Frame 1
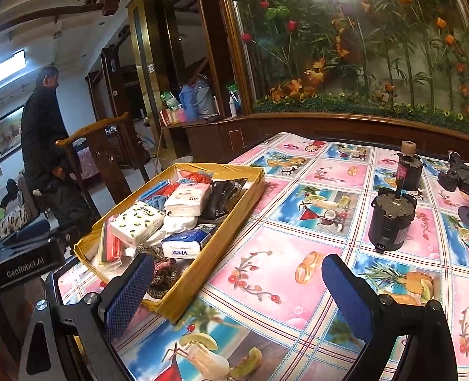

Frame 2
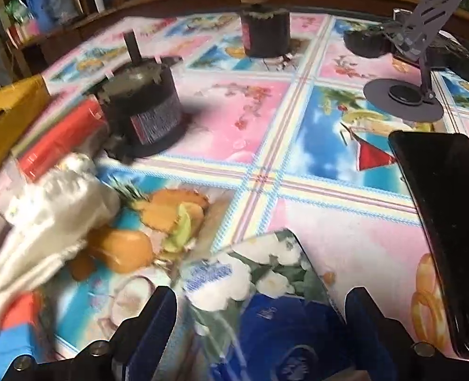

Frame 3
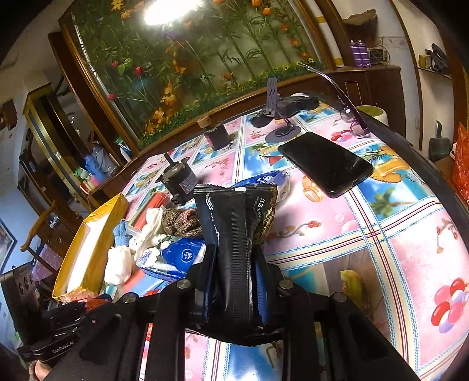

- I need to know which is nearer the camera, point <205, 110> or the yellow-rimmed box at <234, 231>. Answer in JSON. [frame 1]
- {"result": "yellow-rimmed box at <234, 231>"}
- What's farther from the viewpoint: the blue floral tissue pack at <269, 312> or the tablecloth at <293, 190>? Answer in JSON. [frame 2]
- {"result": "tablecloth"}
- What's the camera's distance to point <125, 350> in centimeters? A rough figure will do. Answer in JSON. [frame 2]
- {"result_cm": 7}
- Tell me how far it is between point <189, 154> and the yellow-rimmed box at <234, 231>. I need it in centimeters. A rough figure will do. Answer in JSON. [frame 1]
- {"result_cm": 214}
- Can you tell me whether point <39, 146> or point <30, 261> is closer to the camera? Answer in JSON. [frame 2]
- {"result": "point <30, 261>"}
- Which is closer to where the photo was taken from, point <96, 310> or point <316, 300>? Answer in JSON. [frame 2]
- {"result": "point <316, 300>"}
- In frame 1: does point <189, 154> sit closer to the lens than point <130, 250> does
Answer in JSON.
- {"result": false}
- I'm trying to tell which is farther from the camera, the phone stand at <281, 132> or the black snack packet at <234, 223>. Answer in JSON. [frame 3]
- {"result": "phone stand"}
